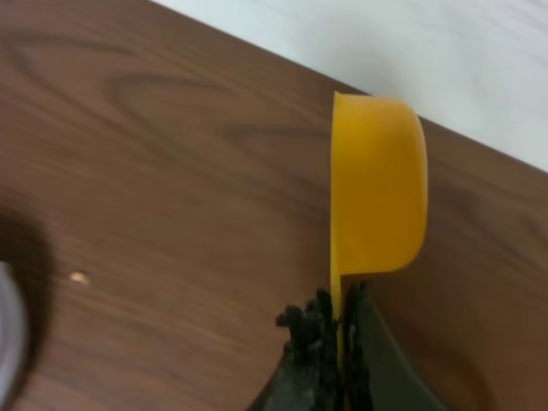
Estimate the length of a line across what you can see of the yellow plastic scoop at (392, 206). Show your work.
Physical span ≈ 2.4 cm
Opposite edges: (331, 206), (426, 206)
Span in pixels = 426 − 331 = 95 px
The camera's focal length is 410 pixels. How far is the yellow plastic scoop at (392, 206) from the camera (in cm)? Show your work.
Depth = focal length × physical span / span in pixels = 410 × 2.4 / 95 = 10.4 cm
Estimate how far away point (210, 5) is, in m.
0.377
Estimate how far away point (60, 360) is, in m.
0.250
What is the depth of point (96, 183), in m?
0.303
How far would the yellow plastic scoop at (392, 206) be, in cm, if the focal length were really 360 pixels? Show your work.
Depth = focal length × physical span / span in pixels = 360 × 2.4 / 95 = 9.1 cm
